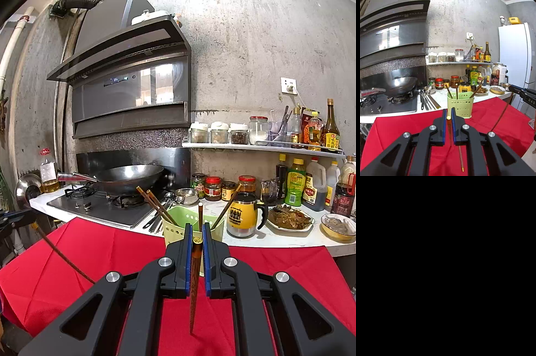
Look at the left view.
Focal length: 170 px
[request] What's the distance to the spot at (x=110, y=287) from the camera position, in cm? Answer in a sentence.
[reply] It's about 5.3 centimeters away.
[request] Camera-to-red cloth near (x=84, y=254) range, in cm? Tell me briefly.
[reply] 42.5 centimeters.
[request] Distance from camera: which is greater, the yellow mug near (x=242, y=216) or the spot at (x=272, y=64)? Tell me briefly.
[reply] The spot at (x=272, y=64), by depth.
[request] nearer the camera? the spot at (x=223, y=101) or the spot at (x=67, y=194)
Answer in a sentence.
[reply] The spot at (x=223, y=101) is closest.
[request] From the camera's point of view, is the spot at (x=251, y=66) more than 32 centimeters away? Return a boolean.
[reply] True
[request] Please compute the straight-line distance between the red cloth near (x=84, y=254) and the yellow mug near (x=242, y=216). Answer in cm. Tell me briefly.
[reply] Approximately 50.0 centimeters.
